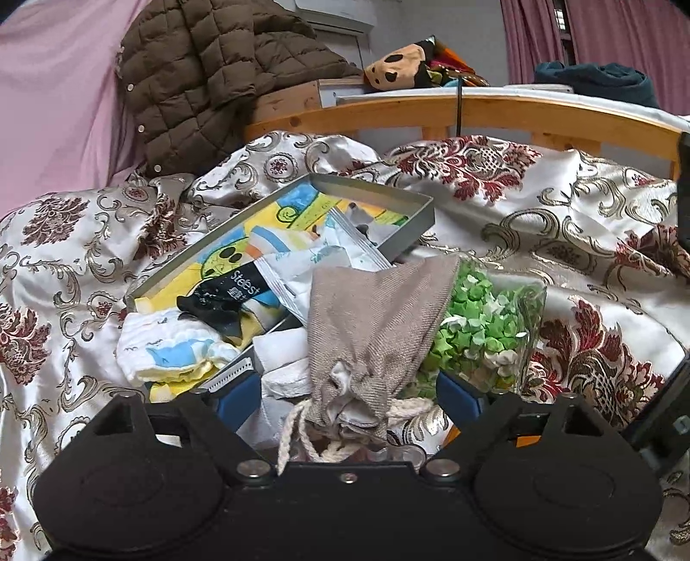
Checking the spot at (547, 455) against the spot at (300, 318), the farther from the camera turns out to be the spot at (300, 318).
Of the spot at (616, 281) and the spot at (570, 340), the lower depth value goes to the spot at (570, 340).
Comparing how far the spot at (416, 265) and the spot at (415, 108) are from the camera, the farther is the spot at (415, 108).
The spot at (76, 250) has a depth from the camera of 41.8 centimeters.
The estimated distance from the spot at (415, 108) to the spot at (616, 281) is 42.3 centimeters.
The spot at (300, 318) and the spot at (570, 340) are 22.6 centimeters apart.
